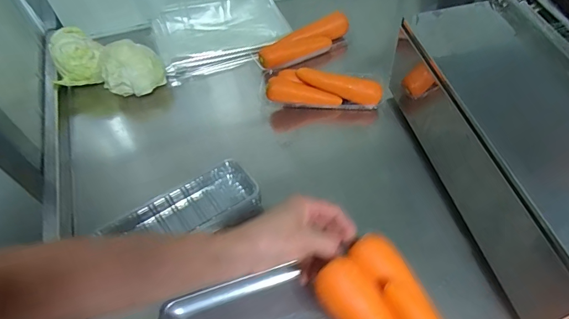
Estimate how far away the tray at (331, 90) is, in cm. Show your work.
Opposite edges: (265, 85), (383, 91)
True size: about 22.6 cm
Size in pixels = sqrt((383 - 265)^2 + (91 - 85)^2) = 118 px
Focal length: about 390 px
Distance from the camera = focal length * true size / size in pixels = 390 * 22.6 / 118 = 74.7 cm
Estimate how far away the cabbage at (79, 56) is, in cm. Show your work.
Opposite edges: (75, 26), (75, 86)
True size: about 11.4 cm
Size in pixels = 86 - 26 = 60 px
Distance from the camera = focal length * true size / size in pixels = 390 * 11.4 / 60 = 74.1 cm
